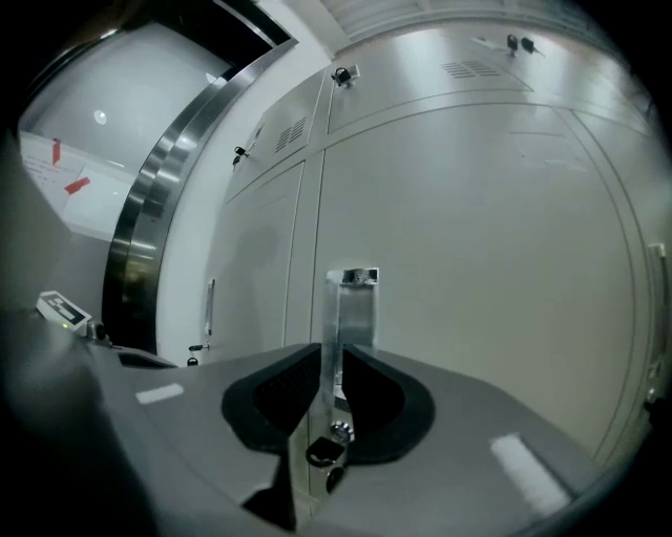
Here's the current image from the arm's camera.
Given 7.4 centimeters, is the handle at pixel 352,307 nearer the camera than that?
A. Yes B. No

B

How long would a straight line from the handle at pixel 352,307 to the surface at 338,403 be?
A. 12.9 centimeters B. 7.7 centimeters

B

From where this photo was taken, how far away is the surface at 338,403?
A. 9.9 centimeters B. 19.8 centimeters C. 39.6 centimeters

A

